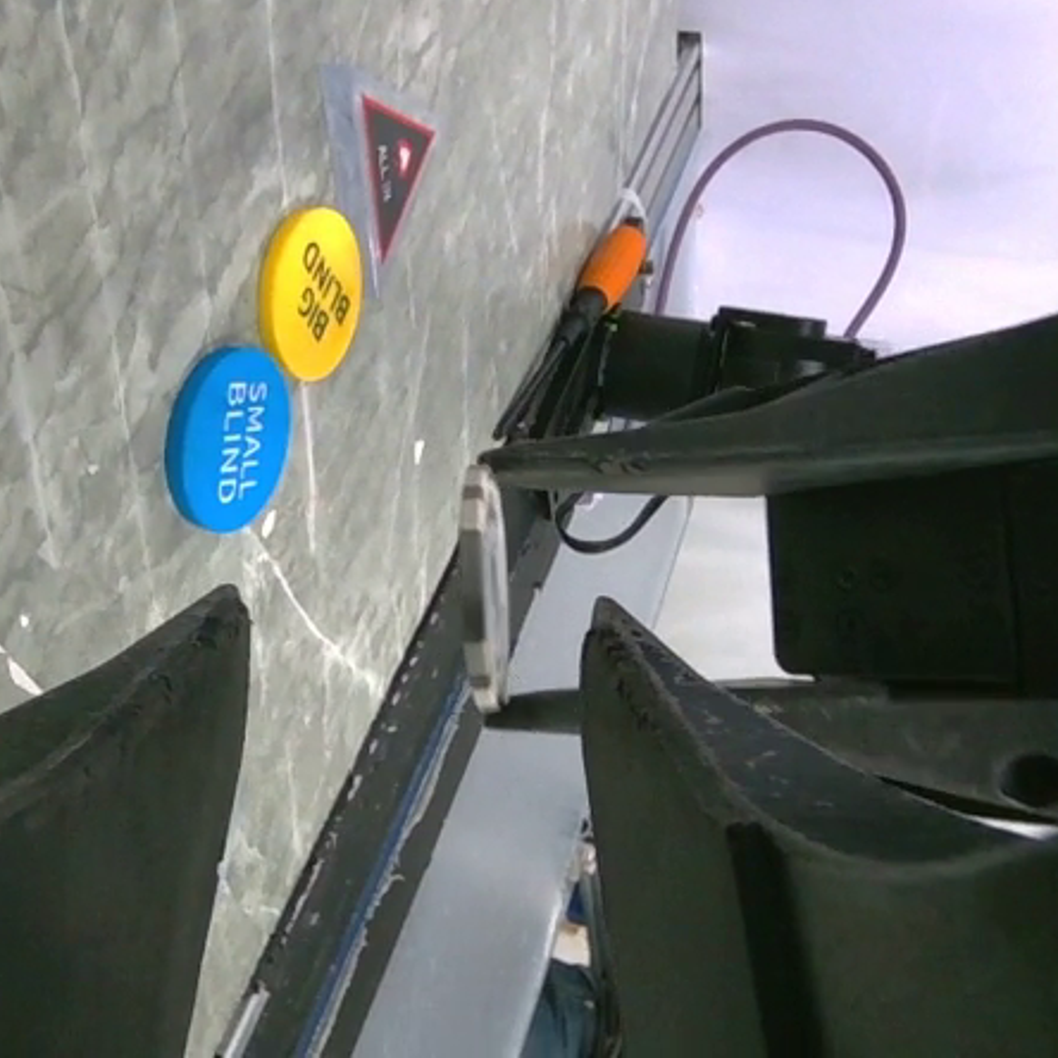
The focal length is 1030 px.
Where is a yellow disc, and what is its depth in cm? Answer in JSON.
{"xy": [308, 284], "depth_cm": 29.3}
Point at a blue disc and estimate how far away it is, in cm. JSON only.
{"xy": [232, 413], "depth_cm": 26.9}
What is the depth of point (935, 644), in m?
0.185
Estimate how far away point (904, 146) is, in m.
0.733
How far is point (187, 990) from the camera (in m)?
0.115
